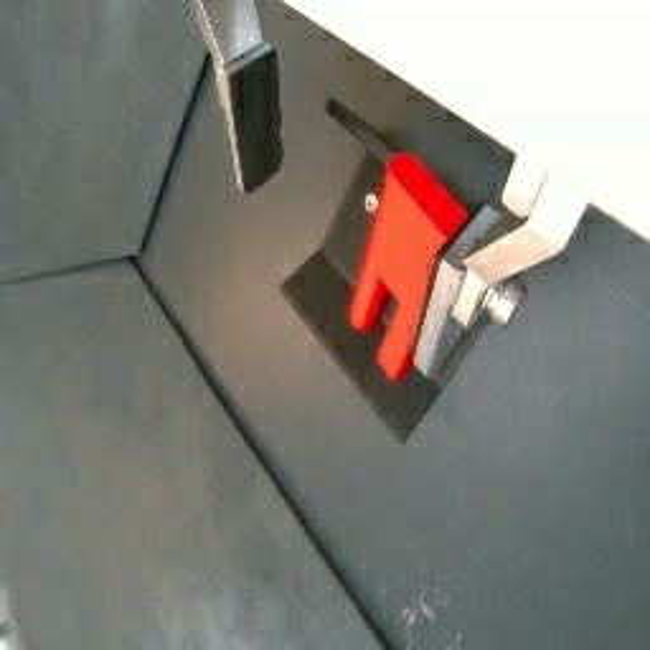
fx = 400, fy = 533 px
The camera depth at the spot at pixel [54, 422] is 36.0 cm.
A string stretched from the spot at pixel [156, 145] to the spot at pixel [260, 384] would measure 19.6 cm.
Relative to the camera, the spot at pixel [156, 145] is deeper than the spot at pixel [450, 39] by 30.8 cm.
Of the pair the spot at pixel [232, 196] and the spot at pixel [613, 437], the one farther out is the spot at pixel [232, 196].
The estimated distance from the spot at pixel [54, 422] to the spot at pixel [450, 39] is 40.9 cm.
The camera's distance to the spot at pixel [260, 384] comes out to 35.6 cm.
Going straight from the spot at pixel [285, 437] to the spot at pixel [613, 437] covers 23.4 cm.
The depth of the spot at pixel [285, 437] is 34.7 cm.
